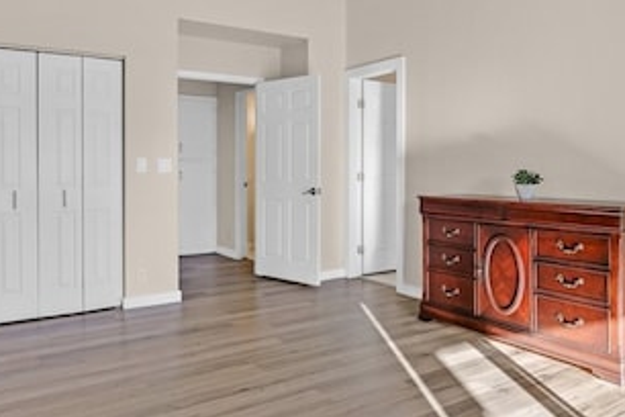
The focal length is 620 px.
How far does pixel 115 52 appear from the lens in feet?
17.1

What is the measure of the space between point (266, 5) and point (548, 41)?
2790 millimetres

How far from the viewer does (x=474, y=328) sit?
4434 mm

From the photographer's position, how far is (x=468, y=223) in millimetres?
4400

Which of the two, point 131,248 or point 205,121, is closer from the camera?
point 131,248

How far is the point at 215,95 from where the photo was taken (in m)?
8.32

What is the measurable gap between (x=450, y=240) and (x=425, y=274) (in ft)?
1.32

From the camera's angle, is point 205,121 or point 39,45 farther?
point 205,121

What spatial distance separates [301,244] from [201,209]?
2.61m

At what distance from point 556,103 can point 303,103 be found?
105 inches

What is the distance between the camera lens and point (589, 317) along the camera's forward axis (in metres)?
3.57

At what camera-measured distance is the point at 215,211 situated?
8.54 metres

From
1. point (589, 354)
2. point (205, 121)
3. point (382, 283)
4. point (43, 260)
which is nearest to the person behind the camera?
point (589, 354)

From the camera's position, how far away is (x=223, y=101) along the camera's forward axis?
8310 mm

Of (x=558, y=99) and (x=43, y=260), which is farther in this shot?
(x=43, y=260)

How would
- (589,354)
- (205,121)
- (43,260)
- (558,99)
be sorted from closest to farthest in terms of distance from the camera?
(589,354)
(558,99)
(43,260)
(205,121)

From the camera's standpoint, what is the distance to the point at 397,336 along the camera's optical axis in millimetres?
4459

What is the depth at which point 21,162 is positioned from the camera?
196 inches

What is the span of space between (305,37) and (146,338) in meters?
3.24

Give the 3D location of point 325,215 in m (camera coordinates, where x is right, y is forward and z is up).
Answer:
(0.16, 6.42, -0.06)

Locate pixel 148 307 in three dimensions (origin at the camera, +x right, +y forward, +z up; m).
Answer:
(-1.38, 5.48, -0.83)

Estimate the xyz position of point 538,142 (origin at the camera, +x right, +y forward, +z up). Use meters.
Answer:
(1.68, 4.41, 0.50)

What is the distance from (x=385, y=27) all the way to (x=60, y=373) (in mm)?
4017
